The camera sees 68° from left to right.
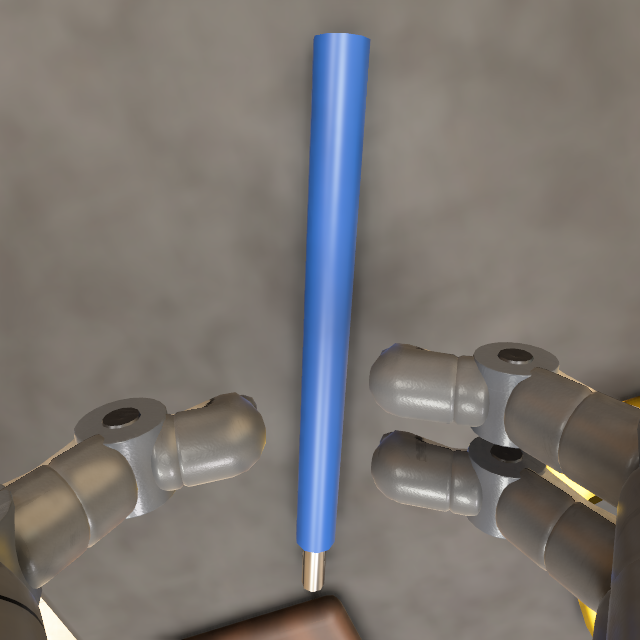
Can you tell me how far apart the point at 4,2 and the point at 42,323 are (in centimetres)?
12.2

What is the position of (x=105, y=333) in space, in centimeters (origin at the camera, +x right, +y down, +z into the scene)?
(-9.6, 0.6, 21.3)

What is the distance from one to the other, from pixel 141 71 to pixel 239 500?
0.651 feet

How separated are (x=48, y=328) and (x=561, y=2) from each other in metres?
0.241

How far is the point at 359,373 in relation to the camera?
220 millimetres

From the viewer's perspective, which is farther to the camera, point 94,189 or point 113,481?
point 94,189

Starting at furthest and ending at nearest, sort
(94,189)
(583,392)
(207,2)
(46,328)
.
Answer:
(46,328), (94,189), (207,2), (583,392)

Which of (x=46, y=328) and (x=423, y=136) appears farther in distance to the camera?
(x=46, y=328)

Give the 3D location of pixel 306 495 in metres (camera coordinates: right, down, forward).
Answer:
(-0.006, 0.081, 0.221)

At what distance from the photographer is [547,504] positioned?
3.55 inches

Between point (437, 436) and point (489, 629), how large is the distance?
0.450 feet

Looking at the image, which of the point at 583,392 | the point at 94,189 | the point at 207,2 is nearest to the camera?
the point at 583,392

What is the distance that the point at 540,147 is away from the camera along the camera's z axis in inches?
7.32

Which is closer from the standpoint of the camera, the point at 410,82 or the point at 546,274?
the point at 410,82

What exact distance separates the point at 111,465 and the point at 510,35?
0.618 feet

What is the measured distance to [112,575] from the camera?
0.263m

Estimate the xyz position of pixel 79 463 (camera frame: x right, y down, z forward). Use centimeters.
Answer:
(-4.4, 2.6, 8.7)

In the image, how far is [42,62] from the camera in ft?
0.578

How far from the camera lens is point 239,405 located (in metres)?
0.106

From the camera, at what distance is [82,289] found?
0.677 feet

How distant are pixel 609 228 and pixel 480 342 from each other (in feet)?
0.228

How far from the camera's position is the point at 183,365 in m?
0.219

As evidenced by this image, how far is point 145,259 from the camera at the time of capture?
0.202 metres
